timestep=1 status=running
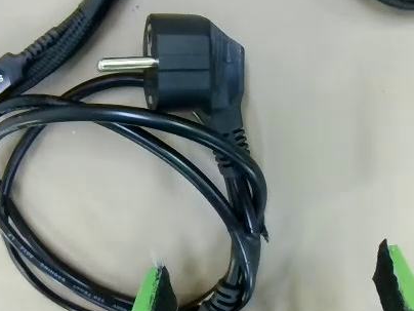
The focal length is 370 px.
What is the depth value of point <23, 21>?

~15.7 cm.

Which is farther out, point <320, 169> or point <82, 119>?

Point <320, 169>.

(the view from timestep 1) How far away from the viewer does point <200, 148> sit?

~17.0 cm.

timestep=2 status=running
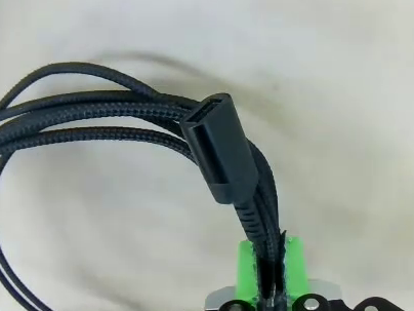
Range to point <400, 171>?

~16.6 cm.

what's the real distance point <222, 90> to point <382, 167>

~8.5 cm.

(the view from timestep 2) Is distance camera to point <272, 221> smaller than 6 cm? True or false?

False.

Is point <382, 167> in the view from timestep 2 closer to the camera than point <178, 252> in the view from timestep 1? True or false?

True.

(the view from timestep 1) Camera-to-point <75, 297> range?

~22.0 cm.

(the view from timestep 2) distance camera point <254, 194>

~12.2 cm.

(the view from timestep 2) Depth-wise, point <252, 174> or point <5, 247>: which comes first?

Point <252, 174>.

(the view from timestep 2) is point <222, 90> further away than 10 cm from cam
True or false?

True.

